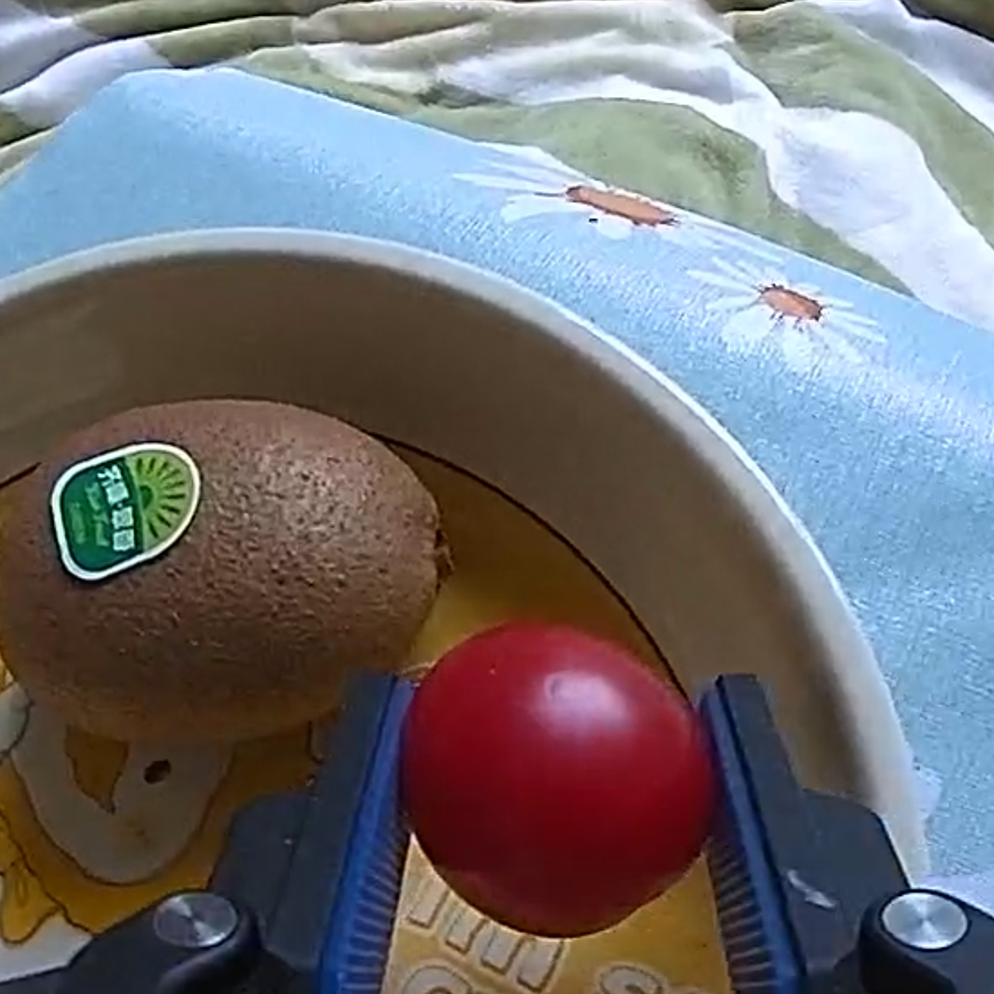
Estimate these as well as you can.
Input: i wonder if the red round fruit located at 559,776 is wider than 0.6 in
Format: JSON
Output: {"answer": true}
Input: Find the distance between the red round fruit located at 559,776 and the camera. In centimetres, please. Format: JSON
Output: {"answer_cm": 9.9}
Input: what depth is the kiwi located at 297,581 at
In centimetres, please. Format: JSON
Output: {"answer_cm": 13.5}
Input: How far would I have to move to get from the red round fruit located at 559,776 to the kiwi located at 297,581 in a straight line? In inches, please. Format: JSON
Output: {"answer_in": 2.0}
